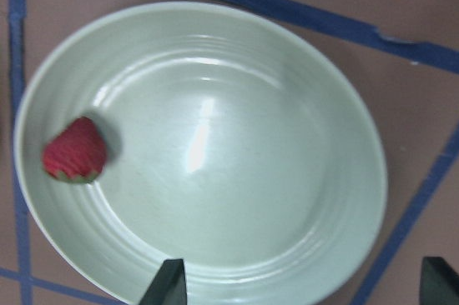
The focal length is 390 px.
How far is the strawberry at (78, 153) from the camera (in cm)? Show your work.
Physical span ≈ 3.2 cm
Edges: (53, 177), (99, 136)
Apparent span = √((99 − 53)² + (177 − 136)²) = 62 px
Distance from the camera = focal length × physical span ÷ apparent span = 390 × 3.2 ÷ 62 = 20.1 cm
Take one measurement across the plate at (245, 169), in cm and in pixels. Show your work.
Physical span ≈ 18.7 cm
Edges: (21, 105), (382, 218)
Apparent span = √((382 − 21)² + (218 − 105)²) = 378 px
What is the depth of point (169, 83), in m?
0.19
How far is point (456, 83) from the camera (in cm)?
18.6
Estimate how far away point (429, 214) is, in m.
0.23
